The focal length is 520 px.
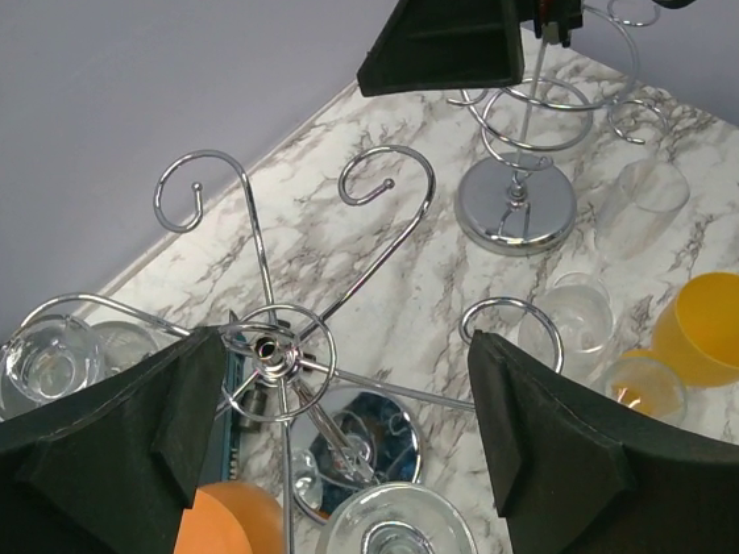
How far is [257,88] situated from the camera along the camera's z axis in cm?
65.4

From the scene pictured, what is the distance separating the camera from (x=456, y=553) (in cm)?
18.8

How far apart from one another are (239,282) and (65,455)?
57.4 cm

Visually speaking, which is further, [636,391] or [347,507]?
[636,391]

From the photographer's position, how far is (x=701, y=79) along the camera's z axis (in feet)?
2.292

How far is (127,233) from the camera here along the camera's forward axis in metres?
0.634

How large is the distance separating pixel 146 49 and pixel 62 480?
543mm

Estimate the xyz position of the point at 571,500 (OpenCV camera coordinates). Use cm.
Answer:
(3.0, 3.4, 7.7)

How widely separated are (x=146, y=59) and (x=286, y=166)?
9.17 inches

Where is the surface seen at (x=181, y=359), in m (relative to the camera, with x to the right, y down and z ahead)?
(-0.043, 0.019, 0.117)

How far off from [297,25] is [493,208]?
0.335m

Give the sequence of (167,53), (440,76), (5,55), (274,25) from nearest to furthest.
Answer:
(440,76), (5,55), (167,53), (274,25)

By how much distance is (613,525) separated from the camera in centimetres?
6.4

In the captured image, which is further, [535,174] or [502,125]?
[502,125]

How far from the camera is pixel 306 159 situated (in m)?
0.716

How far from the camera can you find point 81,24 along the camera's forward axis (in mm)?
456

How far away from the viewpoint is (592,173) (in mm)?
667

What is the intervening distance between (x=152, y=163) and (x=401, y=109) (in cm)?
35.0

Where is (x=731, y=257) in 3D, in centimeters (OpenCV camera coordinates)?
(42.2, -2.3, 59.7)

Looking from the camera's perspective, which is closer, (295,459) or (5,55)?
(5,55)

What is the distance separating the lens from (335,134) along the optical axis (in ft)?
2.403

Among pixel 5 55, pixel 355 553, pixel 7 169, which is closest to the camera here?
pixel 355 553

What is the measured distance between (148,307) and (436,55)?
1.707ft
